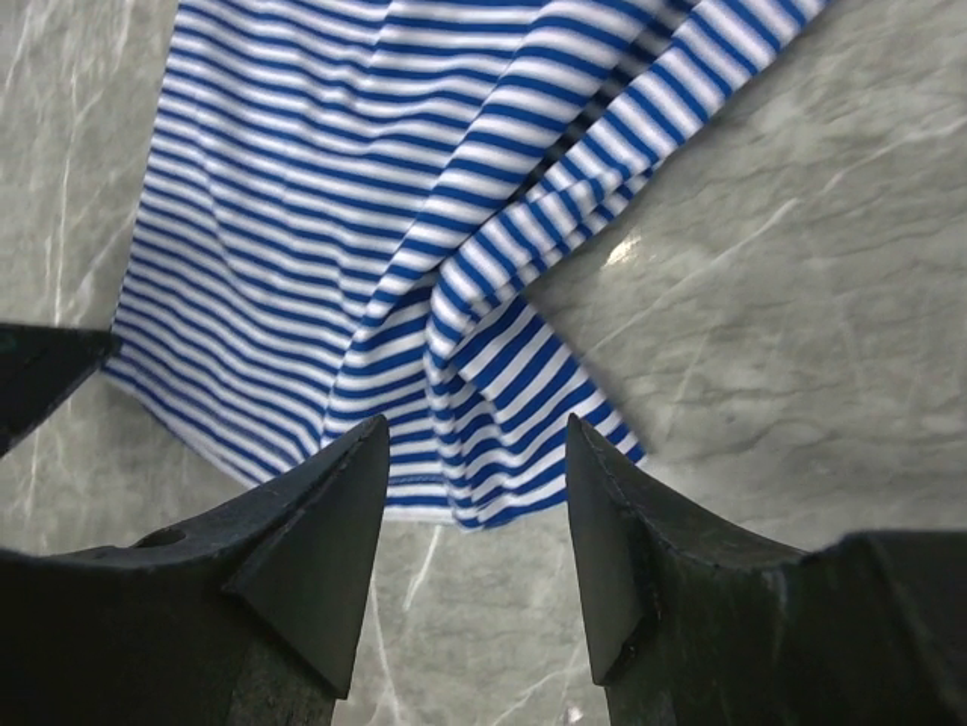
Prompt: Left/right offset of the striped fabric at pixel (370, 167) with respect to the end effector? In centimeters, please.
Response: Left 4.8 cm

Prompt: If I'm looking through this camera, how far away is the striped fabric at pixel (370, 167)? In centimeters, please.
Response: 24.5 cm

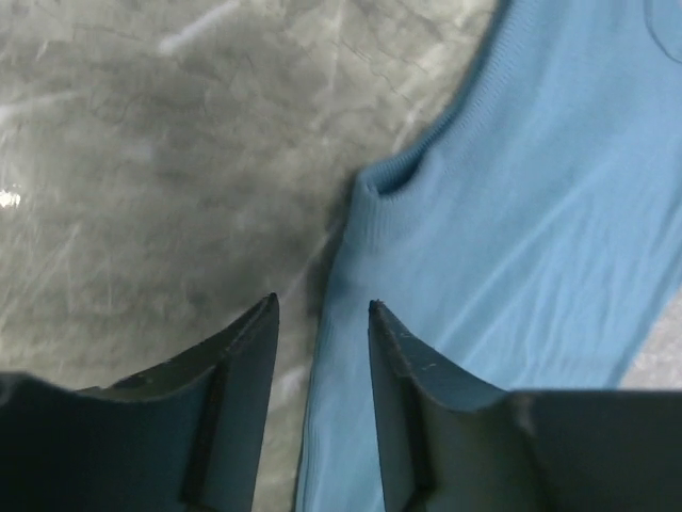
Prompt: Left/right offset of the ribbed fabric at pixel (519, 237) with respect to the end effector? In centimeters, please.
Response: Right 9.8 cm

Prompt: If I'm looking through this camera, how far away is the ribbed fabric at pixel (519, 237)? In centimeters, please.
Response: 21.4 cm

